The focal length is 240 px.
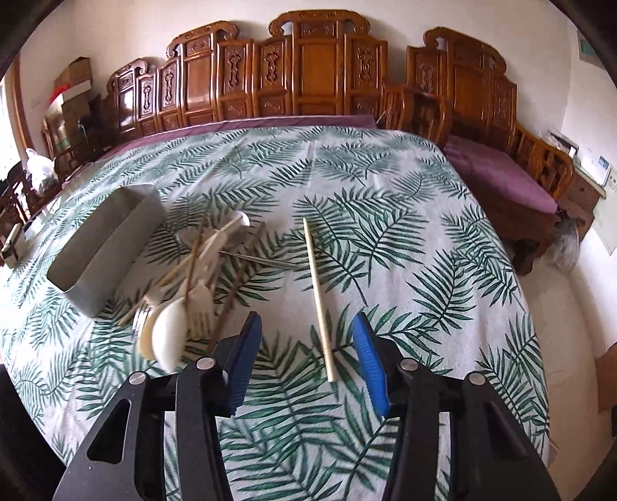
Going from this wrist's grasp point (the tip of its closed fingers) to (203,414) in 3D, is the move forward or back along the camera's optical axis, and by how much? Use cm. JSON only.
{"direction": "back", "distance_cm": 7.7}

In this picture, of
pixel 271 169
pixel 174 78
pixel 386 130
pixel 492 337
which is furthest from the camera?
pixel 174 78

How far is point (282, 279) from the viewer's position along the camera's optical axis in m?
0.234

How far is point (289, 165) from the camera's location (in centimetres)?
40.3

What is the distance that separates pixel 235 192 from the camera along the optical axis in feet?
1.138

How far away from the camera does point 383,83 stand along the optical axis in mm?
894

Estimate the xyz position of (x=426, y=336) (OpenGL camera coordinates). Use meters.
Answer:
(0.106, -0.068, -0.185)

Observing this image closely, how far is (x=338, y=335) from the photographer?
193 mm

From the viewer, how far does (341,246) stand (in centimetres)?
26.4

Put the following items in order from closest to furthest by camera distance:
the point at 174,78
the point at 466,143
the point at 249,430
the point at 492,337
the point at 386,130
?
the point at 249,430 < the point at 492,337 < the point at 386,130 < the point at 466,143 < the point at 174,78

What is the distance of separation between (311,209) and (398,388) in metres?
0.266

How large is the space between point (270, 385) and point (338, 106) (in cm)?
123.2

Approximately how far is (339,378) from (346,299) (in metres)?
0.075

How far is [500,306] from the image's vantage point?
19.6cm

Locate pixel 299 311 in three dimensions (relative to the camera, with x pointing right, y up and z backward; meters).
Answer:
(-0.007, -0.046, -0.210)

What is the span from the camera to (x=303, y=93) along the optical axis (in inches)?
39.34

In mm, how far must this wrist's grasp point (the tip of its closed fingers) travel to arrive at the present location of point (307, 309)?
82

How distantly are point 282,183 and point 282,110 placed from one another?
3.201ft

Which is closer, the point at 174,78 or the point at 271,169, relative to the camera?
the point at 271,169

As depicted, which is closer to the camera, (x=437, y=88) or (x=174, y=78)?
(x=437, y=88)

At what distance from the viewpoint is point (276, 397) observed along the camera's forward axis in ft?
0.519

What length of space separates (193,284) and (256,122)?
1051 mm

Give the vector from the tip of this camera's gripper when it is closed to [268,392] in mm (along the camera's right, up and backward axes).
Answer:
(-30, -65, -31)

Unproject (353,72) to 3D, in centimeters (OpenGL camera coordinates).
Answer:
(23.2, 93.2, -88.9)

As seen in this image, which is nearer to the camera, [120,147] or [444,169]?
[444,169]

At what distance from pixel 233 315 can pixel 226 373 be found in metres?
0.139

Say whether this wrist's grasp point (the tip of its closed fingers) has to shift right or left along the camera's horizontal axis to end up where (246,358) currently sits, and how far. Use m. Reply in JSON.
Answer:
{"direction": "left", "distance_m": 0.026}
